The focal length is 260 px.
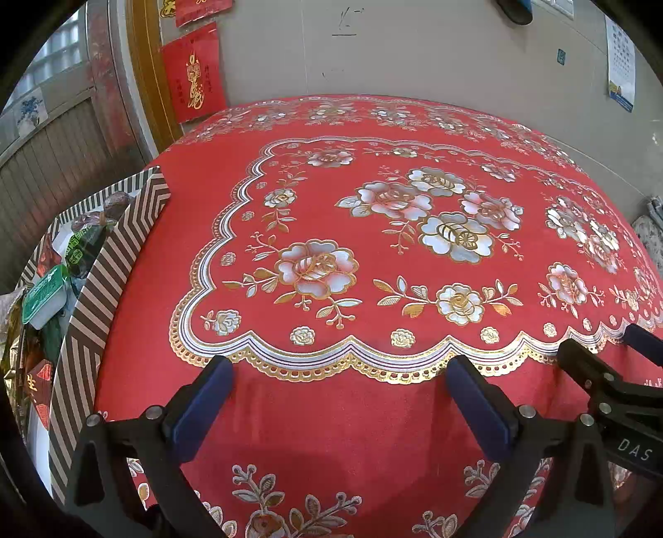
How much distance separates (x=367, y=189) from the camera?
0.199 meters

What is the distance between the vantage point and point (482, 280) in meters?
0.143

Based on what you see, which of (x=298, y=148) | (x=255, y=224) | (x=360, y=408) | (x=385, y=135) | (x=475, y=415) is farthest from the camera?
(x=385, y=135)

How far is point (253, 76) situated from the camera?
42.2cm

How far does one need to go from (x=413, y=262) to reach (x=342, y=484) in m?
0.128

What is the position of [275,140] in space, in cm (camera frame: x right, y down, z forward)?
(-7.9, -18.3, 27.9)

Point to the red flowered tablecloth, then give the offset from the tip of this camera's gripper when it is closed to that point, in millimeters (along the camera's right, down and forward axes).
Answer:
(373,232), offset (24, -70, 37)

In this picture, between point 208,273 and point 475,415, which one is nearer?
point 475,415

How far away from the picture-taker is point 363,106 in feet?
1.237

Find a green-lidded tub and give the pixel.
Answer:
(43, 296)

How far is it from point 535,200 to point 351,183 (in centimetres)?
20.8

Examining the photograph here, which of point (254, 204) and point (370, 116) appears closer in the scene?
point (254, 204)

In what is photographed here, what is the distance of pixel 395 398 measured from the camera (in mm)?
104

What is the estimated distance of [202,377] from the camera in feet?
0.279

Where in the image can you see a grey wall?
(414,53)

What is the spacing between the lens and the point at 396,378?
0.361ft

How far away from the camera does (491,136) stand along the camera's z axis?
32.2cm

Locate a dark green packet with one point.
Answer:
(80, 248)

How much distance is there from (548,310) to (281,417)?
17.4 centimetres

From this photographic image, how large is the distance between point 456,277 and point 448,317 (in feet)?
0.098

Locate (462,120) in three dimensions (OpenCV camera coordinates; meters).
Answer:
(0.235, -0.311, 0.364)

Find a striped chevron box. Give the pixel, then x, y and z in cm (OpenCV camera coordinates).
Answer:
(120, 256), at (-16.1, -2.1, 13.7)
